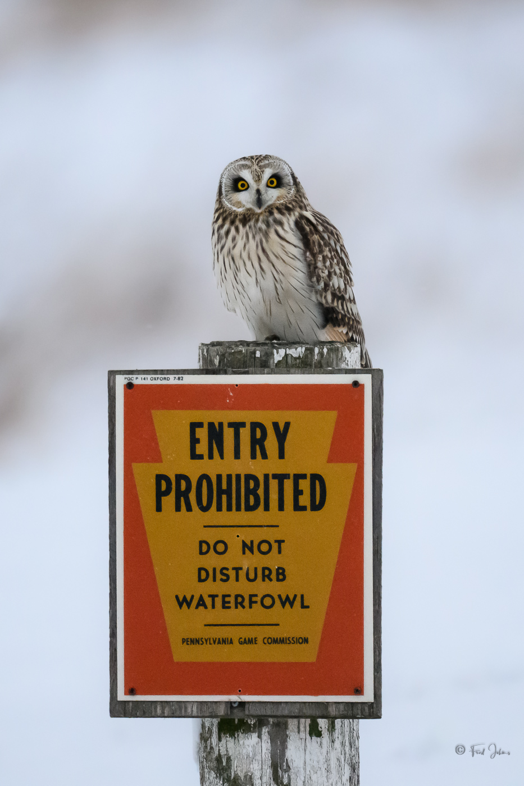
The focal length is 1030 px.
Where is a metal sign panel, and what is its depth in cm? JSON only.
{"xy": [242, 540], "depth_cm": 106.2}
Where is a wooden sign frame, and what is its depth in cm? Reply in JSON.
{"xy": [249, 705], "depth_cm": 106.0}
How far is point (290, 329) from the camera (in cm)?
144.2
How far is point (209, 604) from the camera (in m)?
1.064
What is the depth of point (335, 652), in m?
1.061
